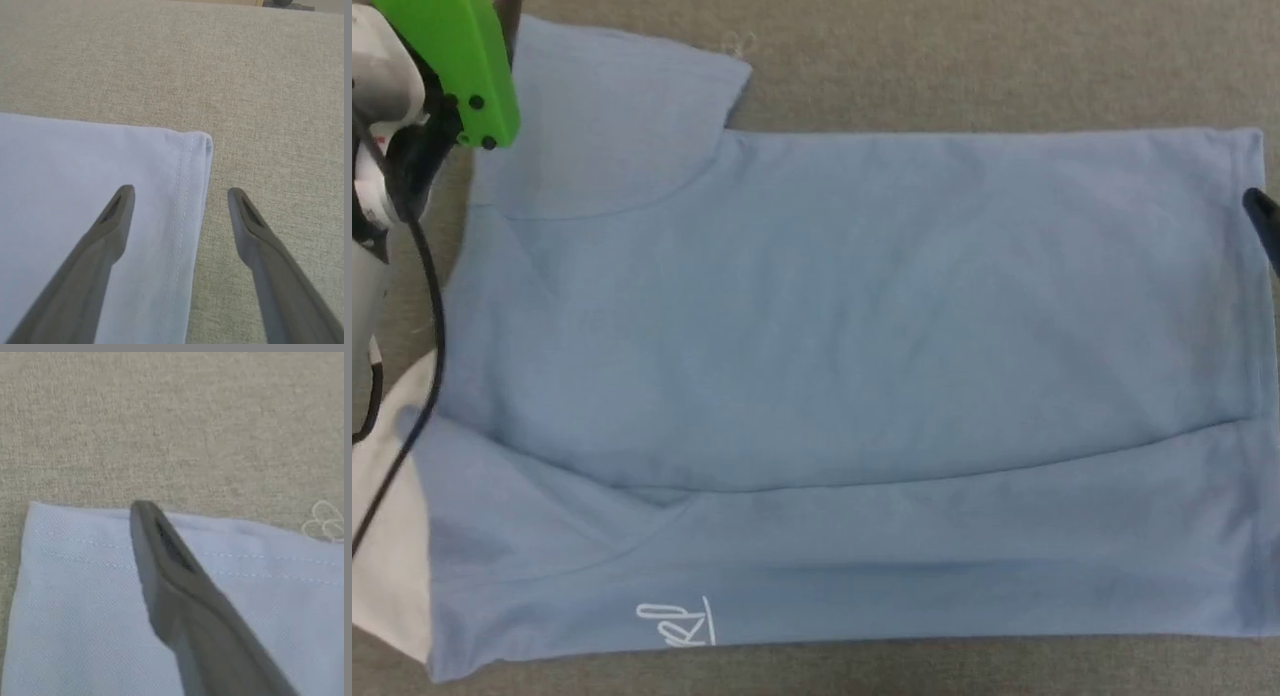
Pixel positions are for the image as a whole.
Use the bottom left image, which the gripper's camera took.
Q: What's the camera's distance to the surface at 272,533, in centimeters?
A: 19.8 cm
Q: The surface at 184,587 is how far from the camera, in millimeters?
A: 89 mm
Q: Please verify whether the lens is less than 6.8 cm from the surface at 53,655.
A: No
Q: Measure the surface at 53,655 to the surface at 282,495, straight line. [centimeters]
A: 11.8 cm
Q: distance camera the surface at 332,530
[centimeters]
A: 20.7 cm
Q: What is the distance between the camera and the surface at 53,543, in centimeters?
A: 16.6 cm
